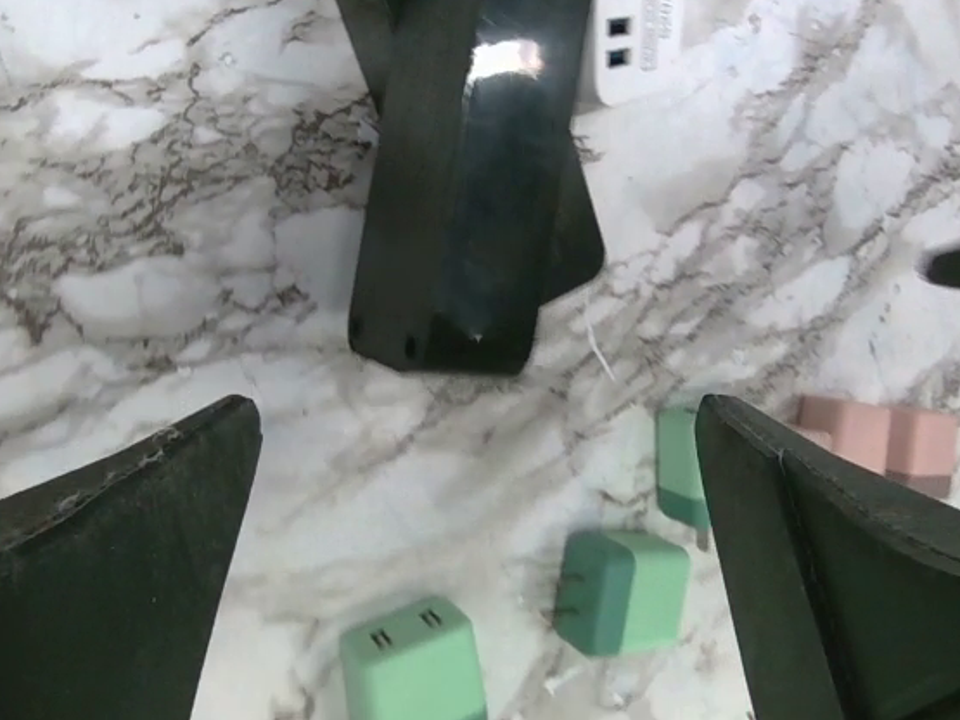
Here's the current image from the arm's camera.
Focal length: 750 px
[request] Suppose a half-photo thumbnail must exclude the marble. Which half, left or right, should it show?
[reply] Right.
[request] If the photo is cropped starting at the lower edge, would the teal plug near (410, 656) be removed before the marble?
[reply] Yes.
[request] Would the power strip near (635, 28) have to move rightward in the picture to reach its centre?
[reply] No.
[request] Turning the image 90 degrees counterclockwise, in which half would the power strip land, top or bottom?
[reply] Top.
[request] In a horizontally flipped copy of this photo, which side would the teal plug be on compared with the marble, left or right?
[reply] Left.
